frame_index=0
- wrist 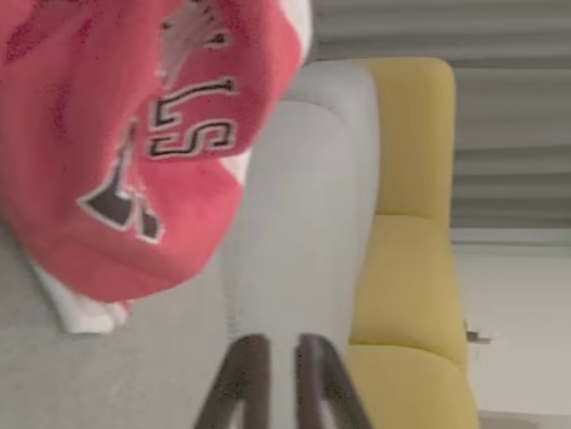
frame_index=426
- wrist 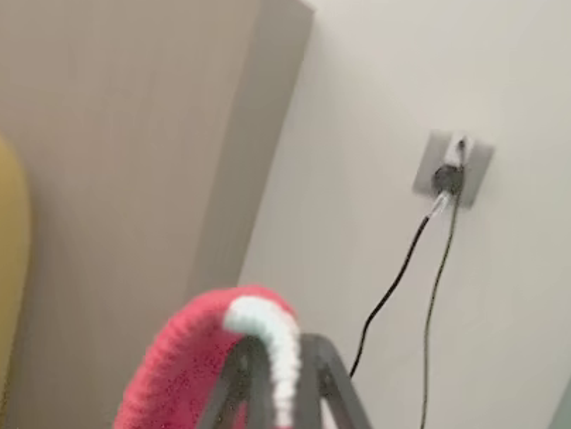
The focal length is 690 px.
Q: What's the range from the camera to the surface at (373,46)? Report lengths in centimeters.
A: About 95 centimeters.
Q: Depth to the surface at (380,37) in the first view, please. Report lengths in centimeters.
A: About 373 centimeters.
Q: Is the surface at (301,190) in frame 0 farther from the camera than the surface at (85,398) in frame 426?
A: Yes.
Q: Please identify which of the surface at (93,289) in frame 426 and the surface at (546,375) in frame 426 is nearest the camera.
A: The surface at (93,289) in frame 426.
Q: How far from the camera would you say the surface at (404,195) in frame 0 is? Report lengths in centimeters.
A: About 297 centimeters.
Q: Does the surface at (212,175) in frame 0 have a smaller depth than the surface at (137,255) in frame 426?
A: Yes.
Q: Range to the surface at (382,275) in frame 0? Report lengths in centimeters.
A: About 224 centimeters.
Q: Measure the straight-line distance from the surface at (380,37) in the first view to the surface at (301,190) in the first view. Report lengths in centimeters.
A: About 292 centimeters.
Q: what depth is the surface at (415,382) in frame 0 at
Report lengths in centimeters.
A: About 159 centimeters.
